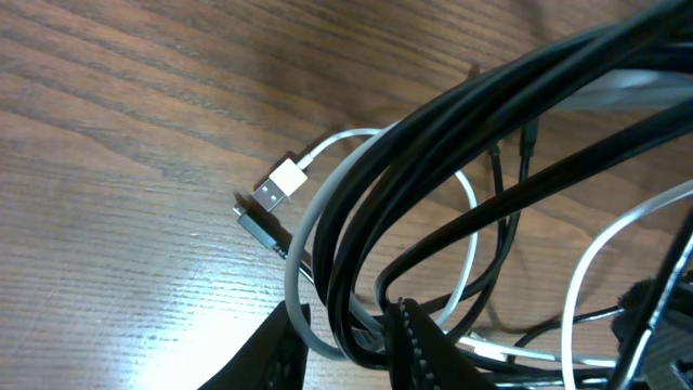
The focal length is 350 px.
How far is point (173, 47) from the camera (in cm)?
15.6
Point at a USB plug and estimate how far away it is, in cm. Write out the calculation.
Position in the image: (287, 178)
Edges: (260, 204), (298, 167)
Span in the image = sqrt((298 - 260)^2 + (204 - 167)^2) = 53 px
Physical span: about 2.7 cm
Distance = focal length * physical span / span in the image = 350 * 2.7 / 53 = 17.8 cm
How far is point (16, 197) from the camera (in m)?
0.150
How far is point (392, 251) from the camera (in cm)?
19.8
